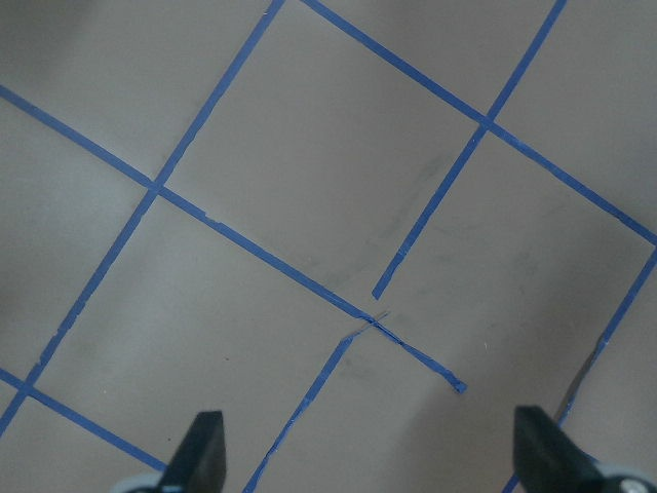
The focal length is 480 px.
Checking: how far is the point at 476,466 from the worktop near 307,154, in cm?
37.7
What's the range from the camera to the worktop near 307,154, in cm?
48.4
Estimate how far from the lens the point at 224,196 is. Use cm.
48.0
